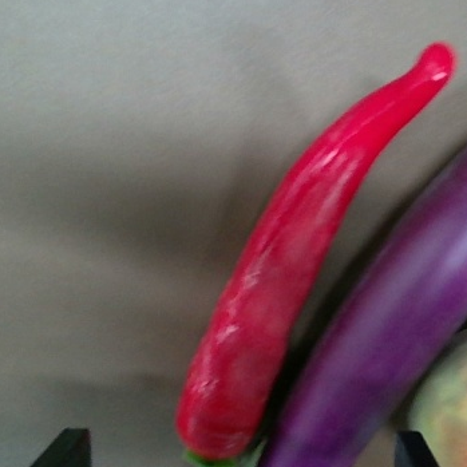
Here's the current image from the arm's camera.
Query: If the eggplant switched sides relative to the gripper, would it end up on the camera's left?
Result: yes
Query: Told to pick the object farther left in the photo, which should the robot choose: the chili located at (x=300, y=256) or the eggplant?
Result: the chili
